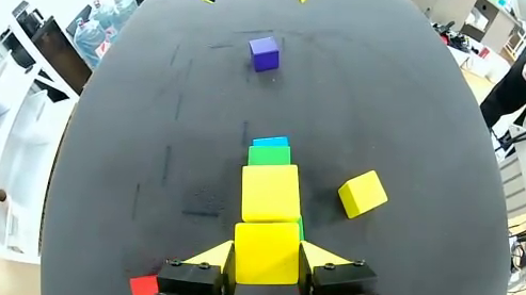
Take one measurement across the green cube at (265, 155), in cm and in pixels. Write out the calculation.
True span ≈ 2.9 cm
Edge pixels: (249, 155), (289, 155)
Span in pixels = 289 - 249 = 40 px
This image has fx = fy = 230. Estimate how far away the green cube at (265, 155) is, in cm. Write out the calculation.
Distance from the camera = focal length * true span / span in pixels = 230 * 2.9 / 40 = 16.7 cm
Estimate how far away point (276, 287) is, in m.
0.175
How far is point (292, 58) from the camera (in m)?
0.279
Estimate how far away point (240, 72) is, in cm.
27.1
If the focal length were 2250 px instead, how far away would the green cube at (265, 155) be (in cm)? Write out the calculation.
Distance from the camera = focal length * true span / span in pixels = 2250 * 2.9 / 40 = 163.1 cm
